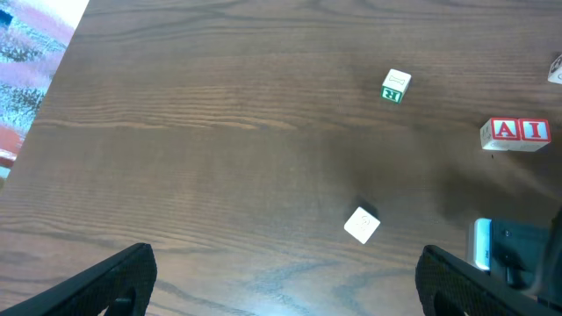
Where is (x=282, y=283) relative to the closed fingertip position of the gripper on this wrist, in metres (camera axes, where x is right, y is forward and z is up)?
(-0.001, 0.257, -0.121)

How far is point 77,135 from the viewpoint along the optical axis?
0.504 meters

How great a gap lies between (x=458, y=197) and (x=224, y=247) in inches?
12.00

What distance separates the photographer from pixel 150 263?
0.095 m

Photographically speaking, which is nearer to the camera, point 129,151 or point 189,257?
point 189,257

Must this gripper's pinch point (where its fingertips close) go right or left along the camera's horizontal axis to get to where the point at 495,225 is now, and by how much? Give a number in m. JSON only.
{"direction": "right", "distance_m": 0.169}

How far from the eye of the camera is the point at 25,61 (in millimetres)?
757

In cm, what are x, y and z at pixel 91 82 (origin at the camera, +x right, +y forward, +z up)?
(-37.1, 54.6, 14.5)

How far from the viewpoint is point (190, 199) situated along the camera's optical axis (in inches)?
16.40

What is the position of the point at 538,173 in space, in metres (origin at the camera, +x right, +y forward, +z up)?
(0.308, 0.340, -0.018)

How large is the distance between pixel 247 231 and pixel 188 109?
231mm

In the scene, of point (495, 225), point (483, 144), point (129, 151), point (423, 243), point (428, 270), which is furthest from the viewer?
point (129, 151)

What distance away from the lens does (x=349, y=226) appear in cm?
33.4

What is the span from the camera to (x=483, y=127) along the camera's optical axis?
36.3 centimetres

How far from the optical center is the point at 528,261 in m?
0.209

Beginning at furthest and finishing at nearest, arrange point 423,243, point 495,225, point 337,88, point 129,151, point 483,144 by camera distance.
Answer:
point 129,151
point 337,88
point 483,144
point 423,243
point 495,225

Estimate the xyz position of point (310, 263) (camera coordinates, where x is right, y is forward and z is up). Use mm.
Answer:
(33, 354, -131)

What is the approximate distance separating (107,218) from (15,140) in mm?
525

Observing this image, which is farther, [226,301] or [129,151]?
[129,151]

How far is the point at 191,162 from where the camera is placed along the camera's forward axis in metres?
0.438

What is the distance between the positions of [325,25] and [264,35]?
10.6 cm

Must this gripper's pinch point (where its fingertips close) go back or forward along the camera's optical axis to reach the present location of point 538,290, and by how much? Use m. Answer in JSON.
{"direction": "forward", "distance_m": 0.108}

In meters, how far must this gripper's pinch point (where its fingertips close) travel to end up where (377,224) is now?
0.261

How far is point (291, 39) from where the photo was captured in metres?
0.489

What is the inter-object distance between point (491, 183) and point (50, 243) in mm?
630

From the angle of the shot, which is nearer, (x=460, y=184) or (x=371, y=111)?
(x=460, y=184)

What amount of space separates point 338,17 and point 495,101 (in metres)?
0.274
